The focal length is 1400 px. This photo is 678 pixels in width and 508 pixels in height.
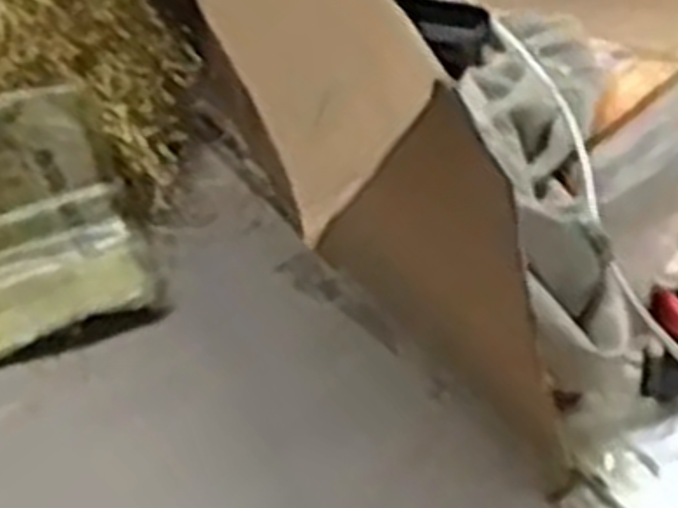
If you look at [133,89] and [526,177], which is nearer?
[526,177]

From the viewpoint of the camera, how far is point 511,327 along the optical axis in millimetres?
587

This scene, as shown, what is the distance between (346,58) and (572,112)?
0.703 ft

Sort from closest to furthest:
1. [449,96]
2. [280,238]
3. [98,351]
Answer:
[449,96] → [98,351] → [280,238]

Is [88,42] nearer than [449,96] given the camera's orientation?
No

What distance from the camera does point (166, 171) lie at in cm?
90.3

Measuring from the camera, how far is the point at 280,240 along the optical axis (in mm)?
883

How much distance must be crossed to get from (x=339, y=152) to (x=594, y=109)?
0.250m

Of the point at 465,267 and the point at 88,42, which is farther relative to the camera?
the point at 88,42

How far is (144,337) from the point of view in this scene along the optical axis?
2.648 ft

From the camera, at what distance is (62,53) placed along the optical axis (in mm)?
887

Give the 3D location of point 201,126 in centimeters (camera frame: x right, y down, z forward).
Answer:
(-9.7, -9.0, 98.7)

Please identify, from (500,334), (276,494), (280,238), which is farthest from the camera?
(280,238)

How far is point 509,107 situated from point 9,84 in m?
0.338

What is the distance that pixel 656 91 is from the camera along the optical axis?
0.755m

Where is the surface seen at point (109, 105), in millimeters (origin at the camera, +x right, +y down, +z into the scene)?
(-145, -94, 882)

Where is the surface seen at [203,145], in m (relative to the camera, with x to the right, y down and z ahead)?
(-0.094, -0.075, 0.967)

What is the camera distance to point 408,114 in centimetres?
51.6

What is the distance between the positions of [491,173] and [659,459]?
227 mm

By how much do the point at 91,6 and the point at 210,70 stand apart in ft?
0.385

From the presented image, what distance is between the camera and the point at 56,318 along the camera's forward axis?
0.810 meters

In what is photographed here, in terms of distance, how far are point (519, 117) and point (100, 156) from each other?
282 mm

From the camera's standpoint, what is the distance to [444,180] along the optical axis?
0.539 meters
